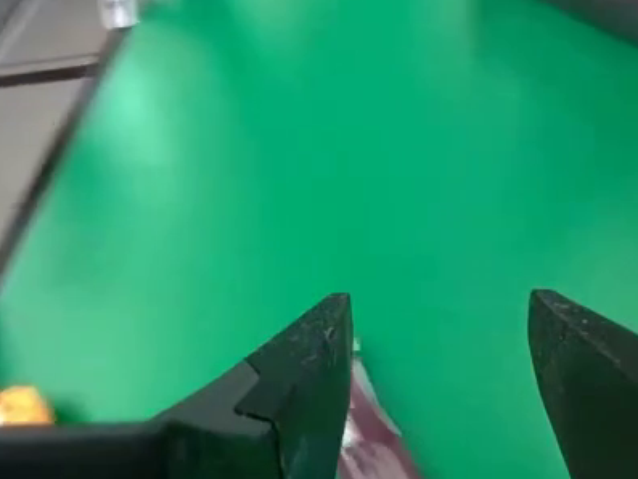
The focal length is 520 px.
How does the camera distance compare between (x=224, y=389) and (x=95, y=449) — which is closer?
(x=95, y=449)

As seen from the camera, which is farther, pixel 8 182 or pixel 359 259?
pixel 8 182

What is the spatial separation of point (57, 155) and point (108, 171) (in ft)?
0.169

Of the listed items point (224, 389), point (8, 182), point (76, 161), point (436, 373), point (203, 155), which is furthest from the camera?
point (8, 182)

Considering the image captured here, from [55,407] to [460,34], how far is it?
0.986 feet

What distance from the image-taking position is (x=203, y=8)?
42.0 cm

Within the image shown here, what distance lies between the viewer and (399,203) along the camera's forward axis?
264 millimetres

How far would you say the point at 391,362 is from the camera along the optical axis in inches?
8.78

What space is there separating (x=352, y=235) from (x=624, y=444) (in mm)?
201

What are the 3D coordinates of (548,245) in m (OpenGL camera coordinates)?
(0.104, -0.003, -0.226)

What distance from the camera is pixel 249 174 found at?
308 millimetres

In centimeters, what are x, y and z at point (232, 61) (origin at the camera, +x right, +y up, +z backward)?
(-5.9, 12.3, -37.1)

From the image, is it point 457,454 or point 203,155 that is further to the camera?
point 203,155

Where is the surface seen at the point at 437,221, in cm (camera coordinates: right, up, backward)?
(5.8, 0.9, -25.2)

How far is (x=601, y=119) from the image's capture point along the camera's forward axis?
9.88 inches

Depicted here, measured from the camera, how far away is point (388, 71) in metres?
0.317

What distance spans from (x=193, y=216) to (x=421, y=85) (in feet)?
0.495

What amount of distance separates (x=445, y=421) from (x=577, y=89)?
0.617 feet

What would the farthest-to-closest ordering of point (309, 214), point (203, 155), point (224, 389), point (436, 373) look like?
1. point (203, 155)
2. point (309, 214)
3. point (436, 373)
4. point (224, 389)

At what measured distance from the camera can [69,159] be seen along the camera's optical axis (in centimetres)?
36.6

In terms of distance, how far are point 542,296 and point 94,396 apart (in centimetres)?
23.1

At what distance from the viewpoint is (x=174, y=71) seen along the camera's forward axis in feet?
1.268

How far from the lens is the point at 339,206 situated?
0.275 m
